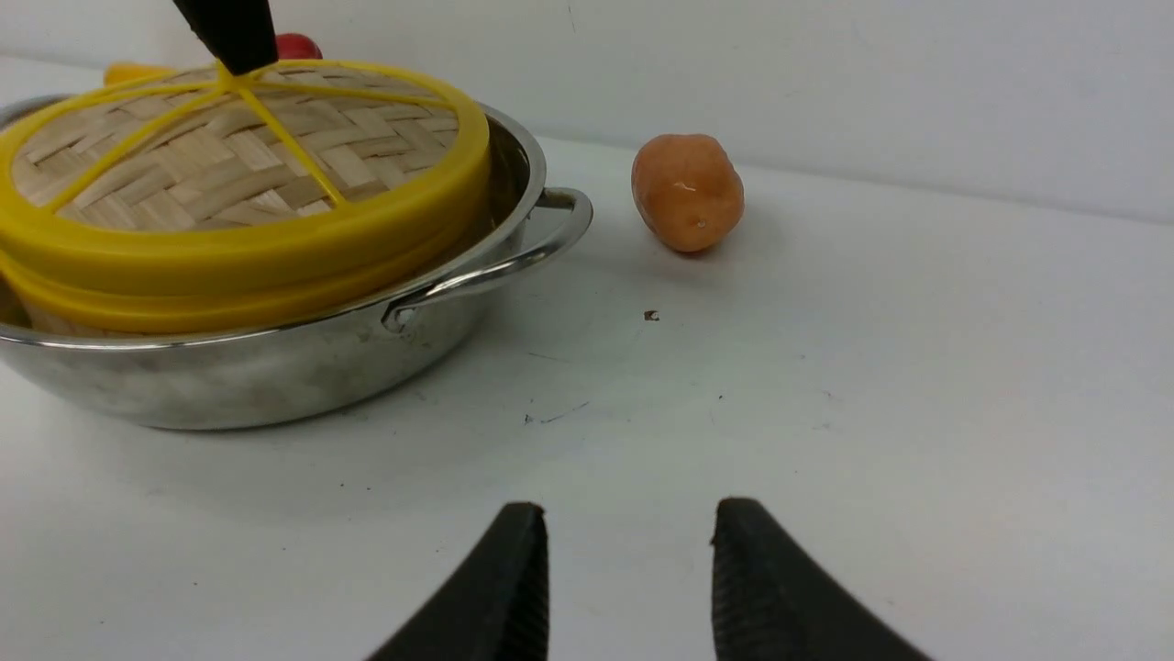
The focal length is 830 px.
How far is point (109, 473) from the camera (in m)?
0.325
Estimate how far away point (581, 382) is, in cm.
36.6
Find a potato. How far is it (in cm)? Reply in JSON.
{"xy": [689, 191], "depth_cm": 41.1}
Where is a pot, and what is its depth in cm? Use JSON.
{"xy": [276, 368], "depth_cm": 30.1}
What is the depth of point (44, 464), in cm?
32.8
